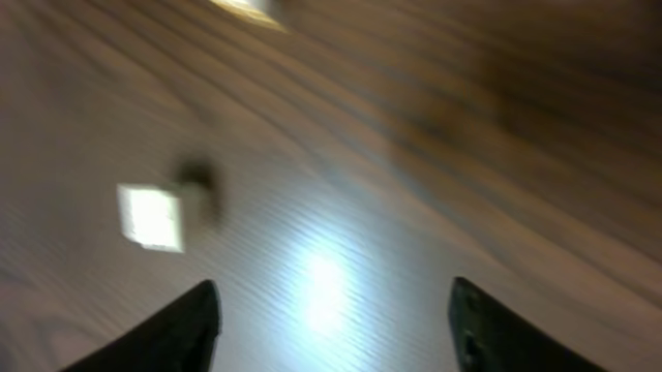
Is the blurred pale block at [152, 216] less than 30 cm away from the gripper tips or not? Yes
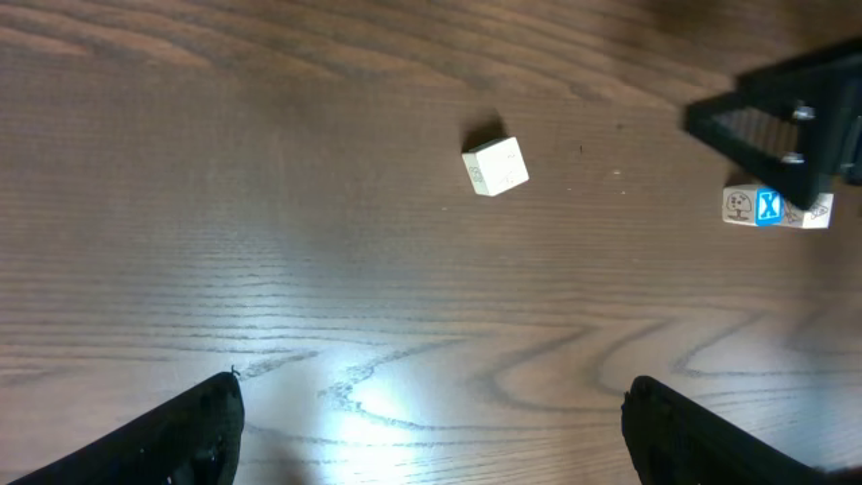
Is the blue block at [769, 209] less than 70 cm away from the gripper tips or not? Yes
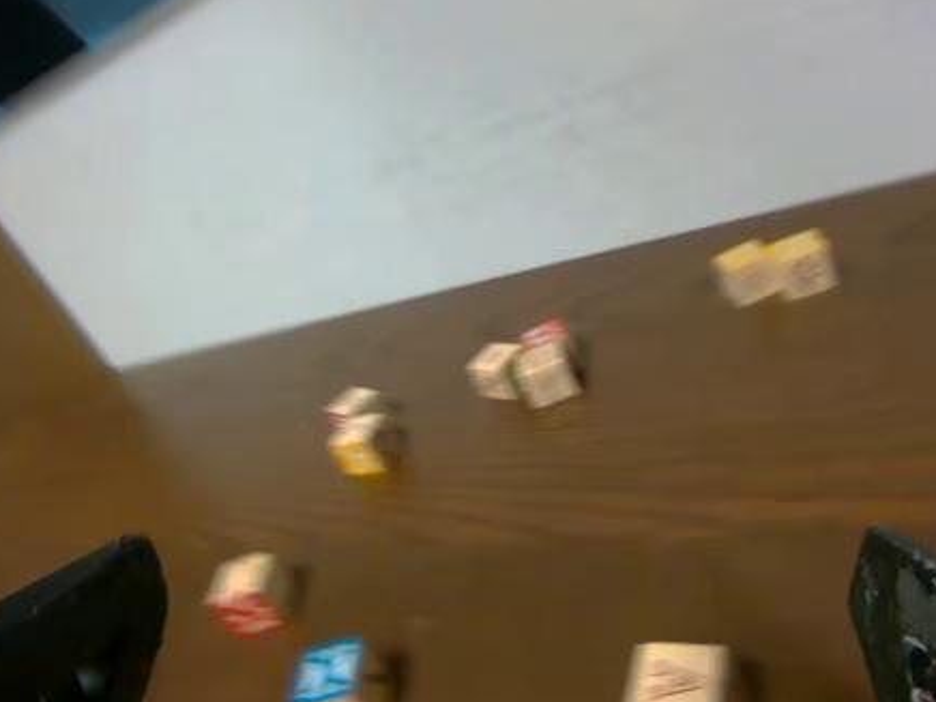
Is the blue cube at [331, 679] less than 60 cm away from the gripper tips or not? Yes
